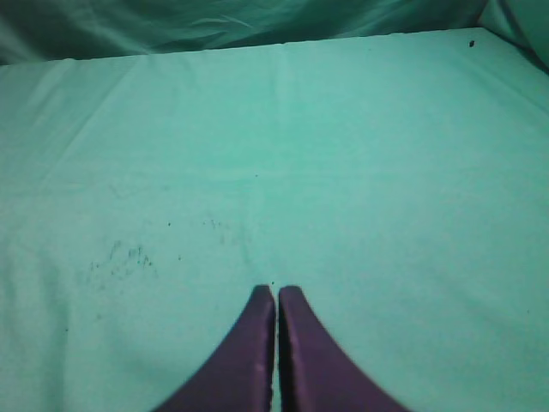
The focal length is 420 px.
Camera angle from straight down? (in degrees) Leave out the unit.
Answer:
49
